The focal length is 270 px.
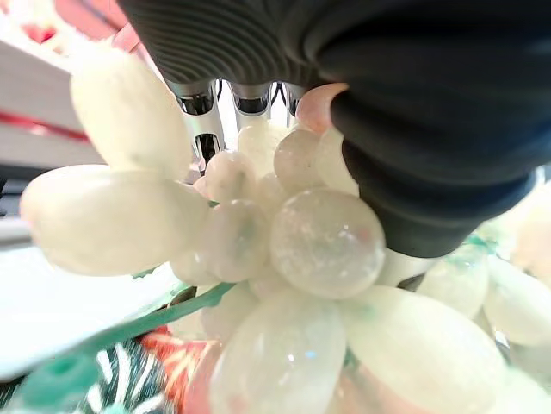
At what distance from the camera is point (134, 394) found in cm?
33.2

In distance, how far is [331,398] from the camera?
0.243 ft

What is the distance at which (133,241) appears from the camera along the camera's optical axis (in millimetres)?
69

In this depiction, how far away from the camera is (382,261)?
0.069m

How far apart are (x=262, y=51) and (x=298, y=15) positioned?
1.7cm

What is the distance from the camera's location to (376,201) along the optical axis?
64 mm

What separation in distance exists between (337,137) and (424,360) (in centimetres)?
6.0

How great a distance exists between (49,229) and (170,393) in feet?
1.338

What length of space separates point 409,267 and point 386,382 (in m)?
0.030

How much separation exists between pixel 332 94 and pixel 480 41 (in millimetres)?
35

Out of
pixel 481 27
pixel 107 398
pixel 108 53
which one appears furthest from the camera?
pixel 107 398

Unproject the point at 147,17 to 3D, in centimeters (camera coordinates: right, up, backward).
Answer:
(-3.0, 4.6, -6.0)

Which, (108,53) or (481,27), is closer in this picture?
(481,27)

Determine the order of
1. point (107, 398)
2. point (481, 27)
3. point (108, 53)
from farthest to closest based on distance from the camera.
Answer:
point (107, 398) > point (108, 53) > point (481, 27)

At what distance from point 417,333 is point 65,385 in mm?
106

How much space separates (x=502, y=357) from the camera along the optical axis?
0.071 meters

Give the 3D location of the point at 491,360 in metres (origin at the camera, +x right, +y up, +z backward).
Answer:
(0.053, -0.034, -0.068)

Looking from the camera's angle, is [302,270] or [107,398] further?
[107,398]

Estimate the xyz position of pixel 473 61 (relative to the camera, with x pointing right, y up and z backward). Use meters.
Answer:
(0.030, 0.025, -0.041)

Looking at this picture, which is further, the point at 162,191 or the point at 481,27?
the point at 162,191

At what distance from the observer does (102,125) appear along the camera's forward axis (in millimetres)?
69

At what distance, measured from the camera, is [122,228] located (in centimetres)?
6.7

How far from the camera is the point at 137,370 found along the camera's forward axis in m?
0.351
